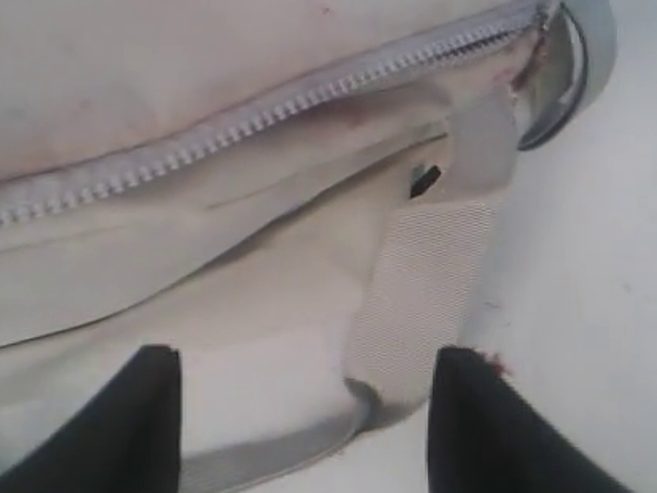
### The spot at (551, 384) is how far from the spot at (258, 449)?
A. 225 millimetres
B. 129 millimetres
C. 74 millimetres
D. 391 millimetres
B.

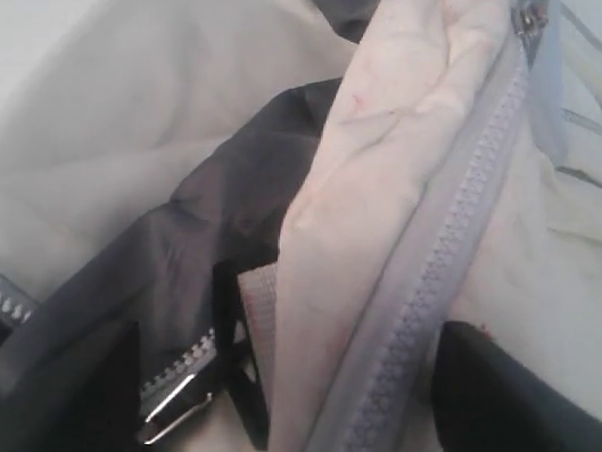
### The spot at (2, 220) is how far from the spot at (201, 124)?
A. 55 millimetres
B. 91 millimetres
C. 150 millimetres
B.

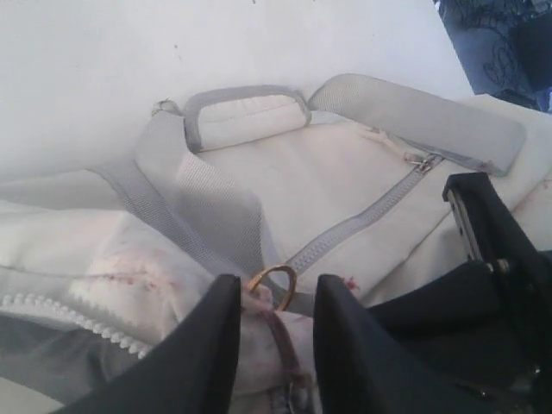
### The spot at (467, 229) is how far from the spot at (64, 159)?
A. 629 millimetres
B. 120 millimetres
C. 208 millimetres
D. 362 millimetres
C.

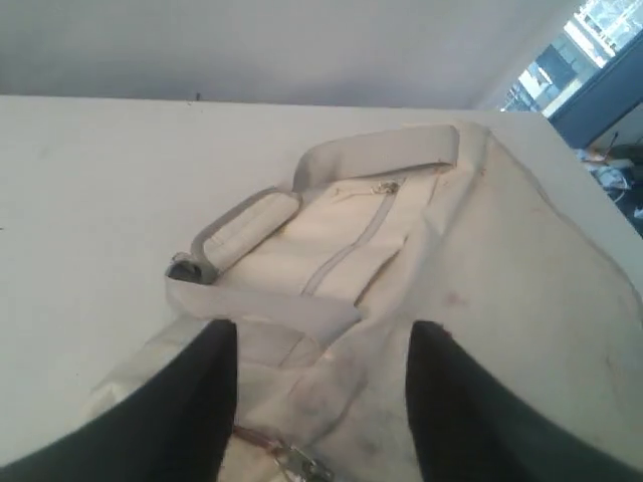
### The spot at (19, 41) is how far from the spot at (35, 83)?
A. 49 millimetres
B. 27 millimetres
A.

